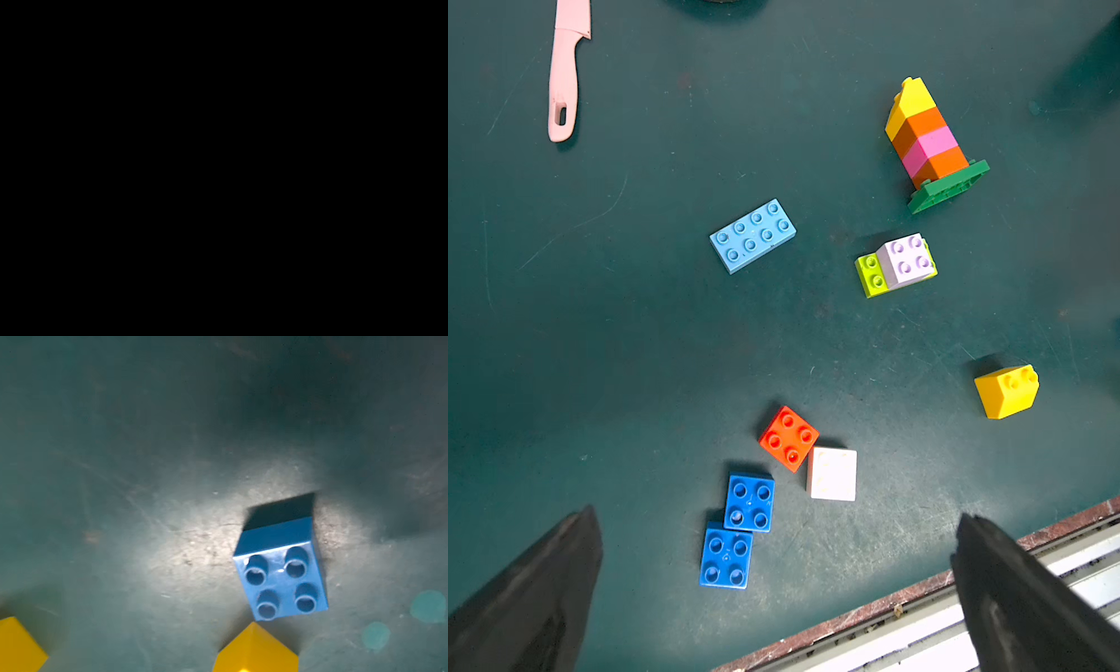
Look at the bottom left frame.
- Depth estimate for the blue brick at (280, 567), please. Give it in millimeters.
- 121mm
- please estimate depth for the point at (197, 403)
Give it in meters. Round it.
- 0.12m
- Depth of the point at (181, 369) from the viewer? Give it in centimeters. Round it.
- 12cm
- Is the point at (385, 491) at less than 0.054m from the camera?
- no
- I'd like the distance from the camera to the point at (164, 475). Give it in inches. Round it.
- 5in
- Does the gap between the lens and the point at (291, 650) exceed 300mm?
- no
